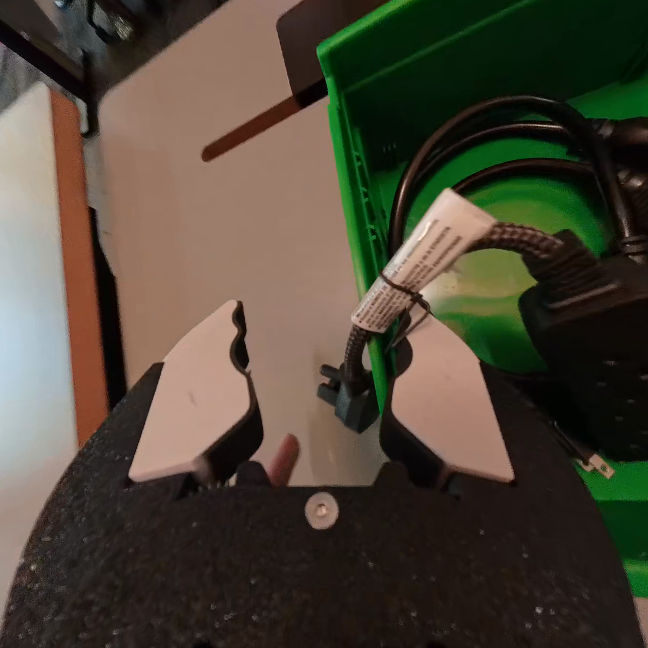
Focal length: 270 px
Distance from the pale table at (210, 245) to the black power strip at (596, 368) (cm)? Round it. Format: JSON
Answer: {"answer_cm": 31}
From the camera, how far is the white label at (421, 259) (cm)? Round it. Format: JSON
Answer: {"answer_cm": 9}
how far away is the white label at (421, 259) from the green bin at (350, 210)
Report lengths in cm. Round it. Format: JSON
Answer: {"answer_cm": 6}
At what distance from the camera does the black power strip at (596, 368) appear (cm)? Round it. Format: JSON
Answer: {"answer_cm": 11}
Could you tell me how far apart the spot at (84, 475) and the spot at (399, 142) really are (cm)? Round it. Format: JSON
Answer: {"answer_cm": 25}
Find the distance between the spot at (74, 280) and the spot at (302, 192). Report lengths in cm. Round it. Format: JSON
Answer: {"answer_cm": 27}
